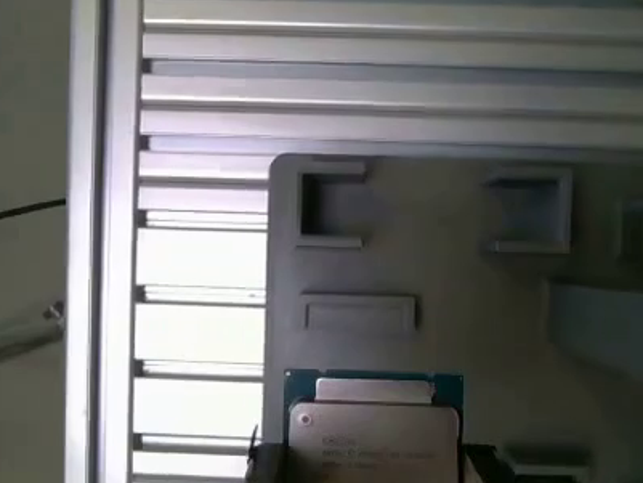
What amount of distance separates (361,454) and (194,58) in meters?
0.247

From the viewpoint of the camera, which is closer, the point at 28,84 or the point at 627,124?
the point at 627,124

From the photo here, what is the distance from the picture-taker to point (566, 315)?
291 millimetres

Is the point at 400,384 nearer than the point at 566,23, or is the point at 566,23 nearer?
the point at 400,384

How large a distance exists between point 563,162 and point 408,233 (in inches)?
3.47

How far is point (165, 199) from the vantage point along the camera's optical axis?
335 millimetres

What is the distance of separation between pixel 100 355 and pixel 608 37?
1.033 ft

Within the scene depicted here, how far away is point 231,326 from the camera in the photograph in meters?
0.333

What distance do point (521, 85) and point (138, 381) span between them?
25.4 cm

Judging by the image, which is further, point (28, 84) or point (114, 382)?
point (28, 84)

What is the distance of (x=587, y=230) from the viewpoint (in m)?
0.323

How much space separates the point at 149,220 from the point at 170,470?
134 mm

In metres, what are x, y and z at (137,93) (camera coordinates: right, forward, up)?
(-0.097, 0.337, 0.077)

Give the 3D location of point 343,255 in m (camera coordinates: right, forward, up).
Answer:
(0.011, 0.325, -0.008)

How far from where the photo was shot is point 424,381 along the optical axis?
16.1 centimetres

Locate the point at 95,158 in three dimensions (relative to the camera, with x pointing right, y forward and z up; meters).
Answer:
(-0.119, 0.336, 0.044)

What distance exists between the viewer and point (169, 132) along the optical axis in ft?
1.102

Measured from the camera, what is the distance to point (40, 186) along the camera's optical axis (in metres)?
1.184

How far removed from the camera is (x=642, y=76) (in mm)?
330

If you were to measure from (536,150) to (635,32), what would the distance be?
3.10 inches

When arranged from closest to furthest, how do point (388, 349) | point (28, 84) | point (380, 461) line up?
1. point (380, 461)
2. point (388, 349)
3. point (28, 84)

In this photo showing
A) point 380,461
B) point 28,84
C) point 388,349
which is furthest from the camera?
point 28,84

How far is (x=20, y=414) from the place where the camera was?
117.6cm
